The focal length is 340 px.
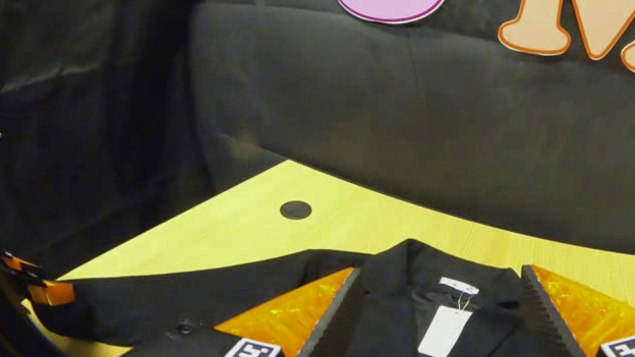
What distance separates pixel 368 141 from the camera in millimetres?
651

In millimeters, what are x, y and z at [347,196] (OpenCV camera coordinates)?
(54, 37, 611)

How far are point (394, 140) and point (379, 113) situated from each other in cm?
6.6

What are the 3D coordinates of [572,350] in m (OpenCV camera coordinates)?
(0.062, 0.058, 0.061)

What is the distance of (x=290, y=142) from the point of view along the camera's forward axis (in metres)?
0.781

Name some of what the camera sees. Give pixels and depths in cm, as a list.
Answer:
- dark wall [505, 159]: 49.9 cm

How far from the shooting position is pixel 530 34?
15.20 inches

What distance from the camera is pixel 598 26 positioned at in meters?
0.312

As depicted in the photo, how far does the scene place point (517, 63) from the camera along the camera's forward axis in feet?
1.378

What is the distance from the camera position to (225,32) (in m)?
0.758

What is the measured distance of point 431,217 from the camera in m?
0.542

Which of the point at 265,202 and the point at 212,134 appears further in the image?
the point at 212,134

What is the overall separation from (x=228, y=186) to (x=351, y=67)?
1.967 ft

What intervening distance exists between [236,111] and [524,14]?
2.297ft

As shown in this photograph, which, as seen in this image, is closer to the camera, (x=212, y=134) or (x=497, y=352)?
(x=497, y=352)

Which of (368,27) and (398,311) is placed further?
(368,27)

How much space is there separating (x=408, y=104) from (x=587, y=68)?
1.036 ft

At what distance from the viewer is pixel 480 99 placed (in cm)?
48.3
